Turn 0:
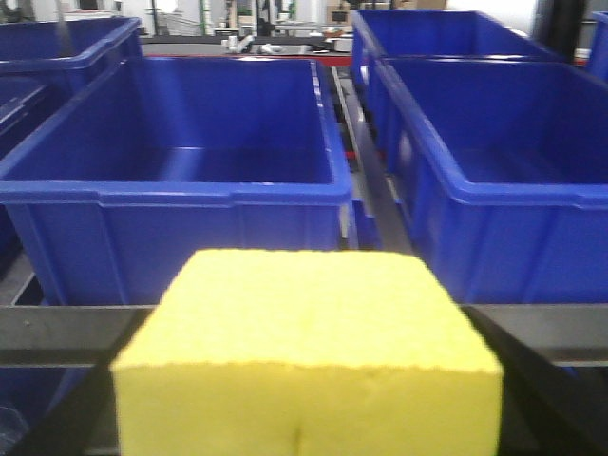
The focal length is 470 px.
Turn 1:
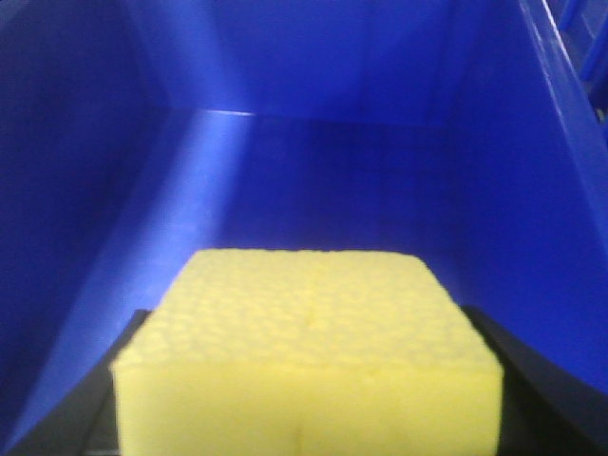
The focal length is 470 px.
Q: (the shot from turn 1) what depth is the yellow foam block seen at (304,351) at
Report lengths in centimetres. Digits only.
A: 7.3
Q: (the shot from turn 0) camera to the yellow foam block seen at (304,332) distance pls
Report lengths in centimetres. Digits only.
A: 7.9
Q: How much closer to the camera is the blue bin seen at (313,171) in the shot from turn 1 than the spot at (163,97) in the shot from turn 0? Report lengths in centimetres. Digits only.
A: 44.0
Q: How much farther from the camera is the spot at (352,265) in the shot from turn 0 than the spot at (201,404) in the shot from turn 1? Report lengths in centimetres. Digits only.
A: 3.6
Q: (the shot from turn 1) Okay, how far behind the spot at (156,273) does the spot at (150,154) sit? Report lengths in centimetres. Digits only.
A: 8.9
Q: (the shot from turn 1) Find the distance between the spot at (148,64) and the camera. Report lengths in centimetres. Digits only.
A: 45.7
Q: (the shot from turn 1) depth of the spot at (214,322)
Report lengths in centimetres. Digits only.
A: 8.2
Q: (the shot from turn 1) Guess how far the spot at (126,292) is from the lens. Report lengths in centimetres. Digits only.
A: 36.0
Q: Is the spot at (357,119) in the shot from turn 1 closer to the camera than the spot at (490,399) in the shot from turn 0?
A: No.
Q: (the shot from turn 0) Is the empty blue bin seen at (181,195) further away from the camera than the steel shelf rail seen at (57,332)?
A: No.
